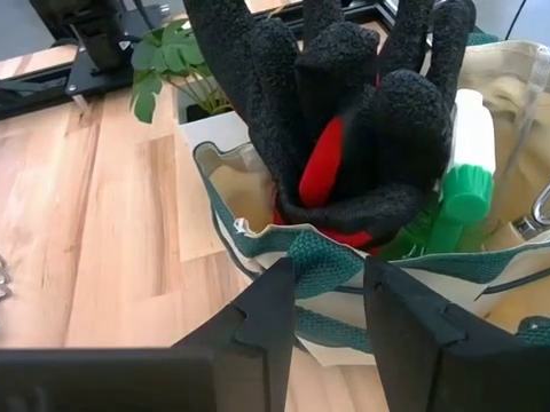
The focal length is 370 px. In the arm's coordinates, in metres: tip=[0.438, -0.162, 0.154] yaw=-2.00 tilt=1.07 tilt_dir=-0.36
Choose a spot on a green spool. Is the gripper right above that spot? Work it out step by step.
Green spool: at (458, 200)
Where the gripper would land: (333, 289)
Gap right in the picture ≈ 0.042 m
Gap up in the picture ≈ 0.023 m
Picture right, in the arm's axes = (cos(yaw), sin(yaw)) = (cos(-2.00), sin(-2.00)) = (-0.416, -0.909)
Picture up, in the arm's axes = (-sin(yaw), cos(yaw)) = (0.909, -0.416)
Move = gap right · picture right + gap up · picture up = 0.042 · (-0.416, -0.909) + 0.023 · (0.909, -0.416) = (0.003, -0.048) m
New position = tip + move = (0.438, -0.162) + (0.003, -0.048) = (0.441, -0.210) m
Distance to move = √(0.003² + (-0.048)²) = 0.048 m
Lined up (within 0.02 m)? 0.048 ≥ 0.02, so no
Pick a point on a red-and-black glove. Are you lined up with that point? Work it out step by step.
Red-and-black glove: at (346, 126)
Where the gripper would land: (333, 289)
Gap right in the picture ≈ 0.009 m
Gap up in the picture ≈ 0.048 m
Picture right, in the arm's axes = (cos(yaw), sin(yaw)) = (cos(-2.00), sin(-2.00)) = (-0.416, -0.909)
Picture up, in the arm's axes = (-sin(yaw), cos(yaw)) = (0.909, -0.416)
Move = gap right · picture right + gap up · picture up = 0.009 · (-0.416, -0.909) + 0.048 · (0.909, -0.416) = (0.040, -0.028) m
New position = tip + move = (0.438, -0.162) + (0.040, -0.028) = (0.478, -0.190) m
Distance to move = √(0.040² + (-0.028)²) = 0.049 m
Lined up (within 0.02 m)? 0.049 ≥ 0.02, so no
